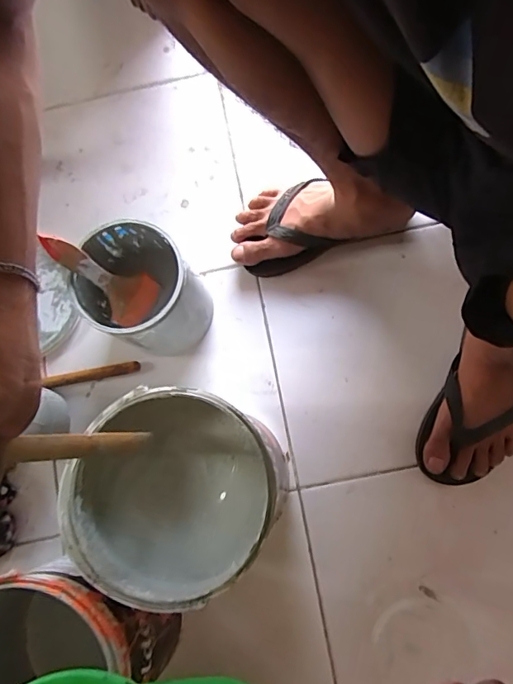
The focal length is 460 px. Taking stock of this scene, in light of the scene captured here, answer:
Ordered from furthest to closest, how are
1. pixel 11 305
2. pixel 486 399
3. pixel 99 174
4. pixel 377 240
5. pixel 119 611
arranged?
pixel 99 174 → pixel 377 240 → pixel 486 399 → pixel 119 611 → pixel 11 305

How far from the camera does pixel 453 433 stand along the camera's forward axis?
0.500 m

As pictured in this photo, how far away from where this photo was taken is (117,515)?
0.443m

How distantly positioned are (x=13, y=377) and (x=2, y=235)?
84mm

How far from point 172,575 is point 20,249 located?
0.306 meters

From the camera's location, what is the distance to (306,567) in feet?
1.714

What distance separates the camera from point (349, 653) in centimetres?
49.2

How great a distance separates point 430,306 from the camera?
563mm

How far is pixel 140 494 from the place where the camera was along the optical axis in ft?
1.455

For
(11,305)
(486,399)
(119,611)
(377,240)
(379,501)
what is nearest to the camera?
(11,305)

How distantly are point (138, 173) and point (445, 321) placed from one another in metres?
0.462

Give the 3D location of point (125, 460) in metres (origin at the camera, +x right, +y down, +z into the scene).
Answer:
(-0.123, 0.114, 0.444)

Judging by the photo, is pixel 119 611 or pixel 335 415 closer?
pixel 119 611

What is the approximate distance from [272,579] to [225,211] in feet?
1.546

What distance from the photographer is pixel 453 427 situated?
1.643 ft

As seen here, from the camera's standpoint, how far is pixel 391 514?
1.728ft

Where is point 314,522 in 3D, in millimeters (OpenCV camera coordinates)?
(70, 217, 534)

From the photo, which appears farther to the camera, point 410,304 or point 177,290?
point 410,304

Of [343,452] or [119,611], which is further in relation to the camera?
[343,452]

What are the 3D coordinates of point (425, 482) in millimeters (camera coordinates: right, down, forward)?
(204, 169, 527)

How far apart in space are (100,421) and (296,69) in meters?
0.319

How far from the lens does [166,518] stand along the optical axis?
0.438 m

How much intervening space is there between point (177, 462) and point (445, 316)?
36.2cm
